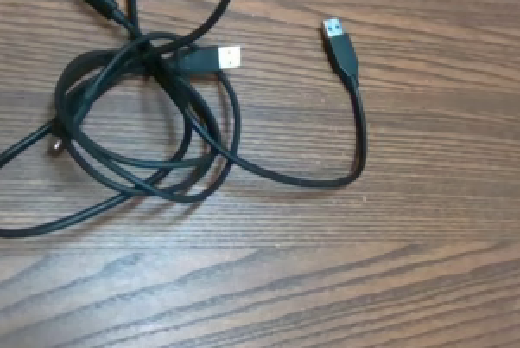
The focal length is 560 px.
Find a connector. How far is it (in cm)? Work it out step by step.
Position in the image: (336, 40)
Opposite edges: (327, 19), (353, 83)
Apparent span = √((353 − 327)² + (83 − 19)²) = 69 px
Physical span ≈ 4.6 cm
Distance from the camera = focal length × physical span / apparent span = 560 × 4.6 / 69 = 37.3 cm
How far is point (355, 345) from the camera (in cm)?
34.4
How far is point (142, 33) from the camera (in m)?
0.335
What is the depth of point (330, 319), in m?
0.342
